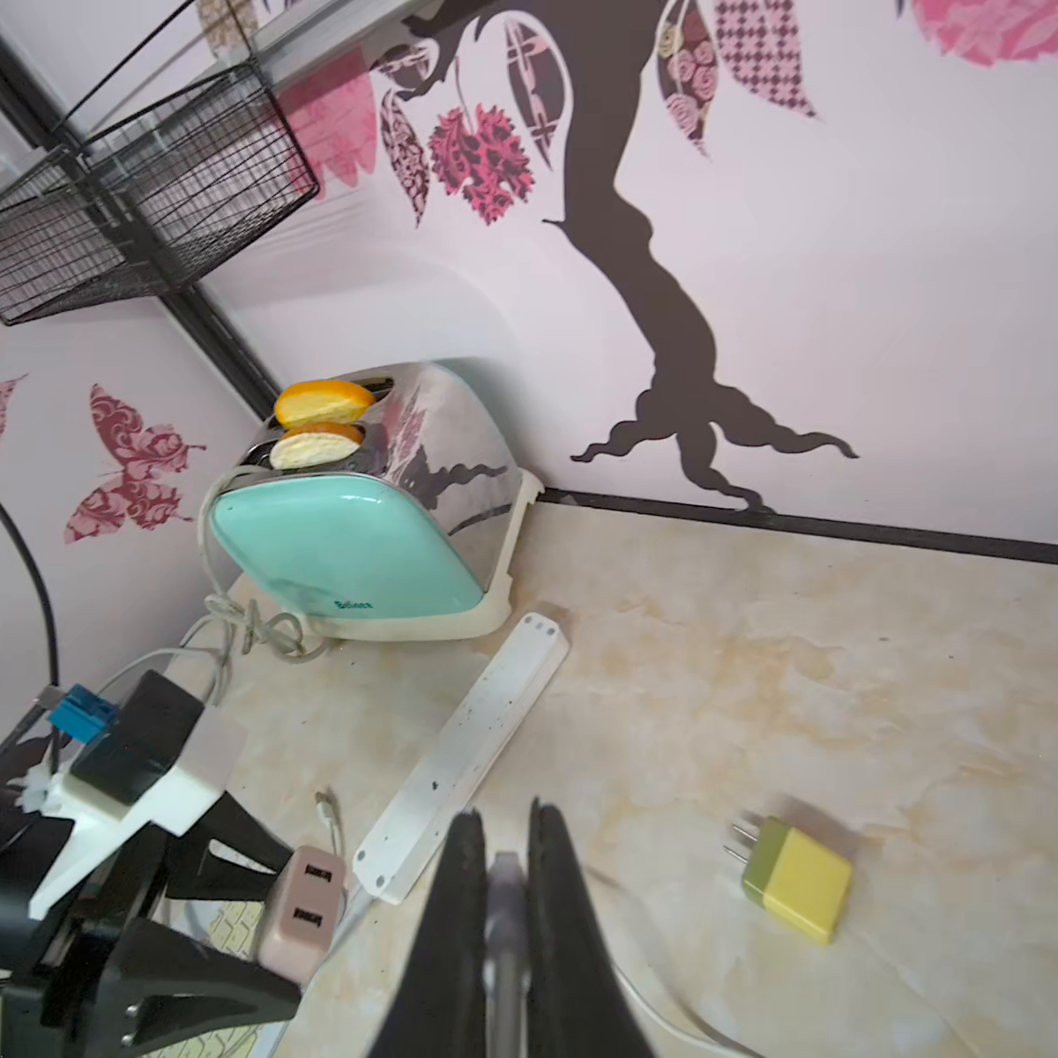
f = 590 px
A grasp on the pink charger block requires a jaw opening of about 1.2in.
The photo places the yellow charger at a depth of 12.6in.
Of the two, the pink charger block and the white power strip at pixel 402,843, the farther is the white power strip.
